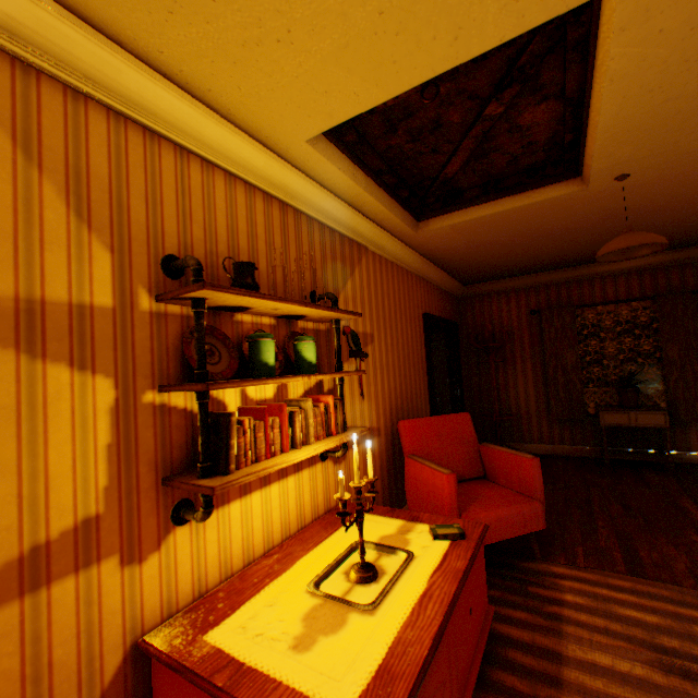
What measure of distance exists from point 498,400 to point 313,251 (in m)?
5.18

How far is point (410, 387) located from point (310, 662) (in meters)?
3.26

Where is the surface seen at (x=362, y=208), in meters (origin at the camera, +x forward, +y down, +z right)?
(3.24, -1.30, 0.13)

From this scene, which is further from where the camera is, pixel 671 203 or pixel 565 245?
pixel 565 245

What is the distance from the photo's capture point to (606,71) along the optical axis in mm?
1829

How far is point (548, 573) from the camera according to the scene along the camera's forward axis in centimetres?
275

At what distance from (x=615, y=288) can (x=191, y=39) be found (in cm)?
653

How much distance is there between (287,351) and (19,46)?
175cm

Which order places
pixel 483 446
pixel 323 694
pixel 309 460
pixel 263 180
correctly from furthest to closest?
pixel 483 446, pixel 309 460, pixel 263 180, pixel 323 694

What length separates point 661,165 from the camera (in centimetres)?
281

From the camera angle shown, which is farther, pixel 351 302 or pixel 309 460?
pixel 351 302

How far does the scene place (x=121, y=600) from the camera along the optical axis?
144cm

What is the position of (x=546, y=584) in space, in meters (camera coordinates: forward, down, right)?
(2.59, 1.75, 1.47)

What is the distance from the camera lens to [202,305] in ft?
5.35

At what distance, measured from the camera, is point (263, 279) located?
230cm

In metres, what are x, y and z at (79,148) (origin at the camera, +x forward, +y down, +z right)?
(1.45, -0.83, -1.12)

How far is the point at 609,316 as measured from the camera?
5770mm

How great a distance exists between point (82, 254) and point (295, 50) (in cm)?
130

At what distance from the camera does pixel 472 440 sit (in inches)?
145

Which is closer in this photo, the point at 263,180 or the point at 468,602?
the point at 468,602

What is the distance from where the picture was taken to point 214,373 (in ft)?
5.93

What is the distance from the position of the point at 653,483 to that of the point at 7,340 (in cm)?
631

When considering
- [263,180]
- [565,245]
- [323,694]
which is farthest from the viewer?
[565,245]
